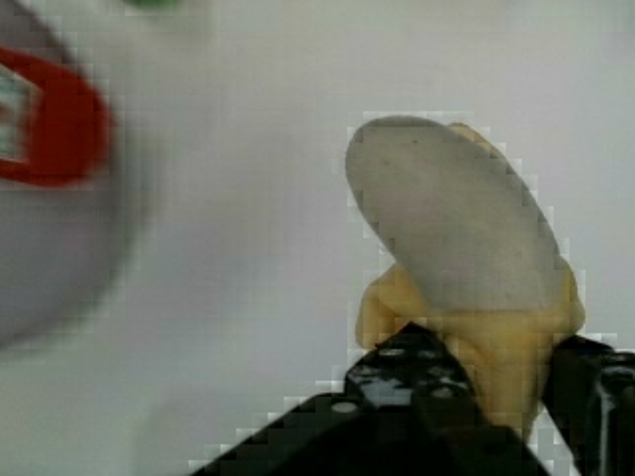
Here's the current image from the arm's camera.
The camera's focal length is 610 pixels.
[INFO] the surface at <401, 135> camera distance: 15.8 centimetres
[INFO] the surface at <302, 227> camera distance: 40.1 centimetres
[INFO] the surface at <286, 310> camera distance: 40.0 centimetres
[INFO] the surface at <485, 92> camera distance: 39.1 centimetres
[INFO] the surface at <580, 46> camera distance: 38.6 centimetres
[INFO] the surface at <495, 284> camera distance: 15.0 centimetres
